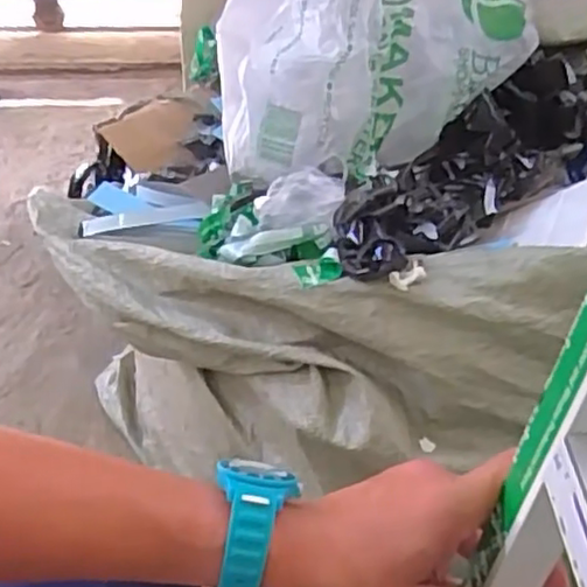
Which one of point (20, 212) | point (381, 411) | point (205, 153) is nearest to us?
point (381, 411)

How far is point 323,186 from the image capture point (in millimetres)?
676

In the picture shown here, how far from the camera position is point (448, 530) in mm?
352

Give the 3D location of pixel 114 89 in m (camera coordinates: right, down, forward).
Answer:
(-0.392, -0.448, 1.679)

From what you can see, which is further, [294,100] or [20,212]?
[20,212]

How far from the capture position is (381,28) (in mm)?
730

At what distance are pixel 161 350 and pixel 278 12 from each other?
1.120 ft

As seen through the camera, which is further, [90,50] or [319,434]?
[90,50]

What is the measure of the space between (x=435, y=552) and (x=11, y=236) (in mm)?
1008

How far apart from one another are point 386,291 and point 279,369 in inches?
5.04

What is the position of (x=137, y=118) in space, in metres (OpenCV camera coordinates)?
(-0.200, -0.223, 0.976)

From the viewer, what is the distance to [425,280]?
2.049 ft

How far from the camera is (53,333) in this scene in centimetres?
105.9

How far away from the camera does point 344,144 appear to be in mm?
733

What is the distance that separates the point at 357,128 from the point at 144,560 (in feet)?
1.600

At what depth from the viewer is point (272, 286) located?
65.4 cm

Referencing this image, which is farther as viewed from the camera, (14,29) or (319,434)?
(14,29)

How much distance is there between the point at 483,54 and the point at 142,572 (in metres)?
0.561

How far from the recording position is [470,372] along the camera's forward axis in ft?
2.048

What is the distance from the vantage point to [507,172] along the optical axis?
2.419 ft

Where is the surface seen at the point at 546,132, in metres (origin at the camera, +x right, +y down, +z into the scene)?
(0.245, -0.156, 0.757)

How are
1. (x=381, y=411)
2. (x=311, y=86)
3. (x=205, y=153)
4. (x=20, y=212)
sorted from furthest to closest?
(x=20, y=212) → (x=205, y=153) → (x=311, y=86) → (x=381, y=411)

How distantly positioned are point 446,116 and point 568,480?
1.652 ft
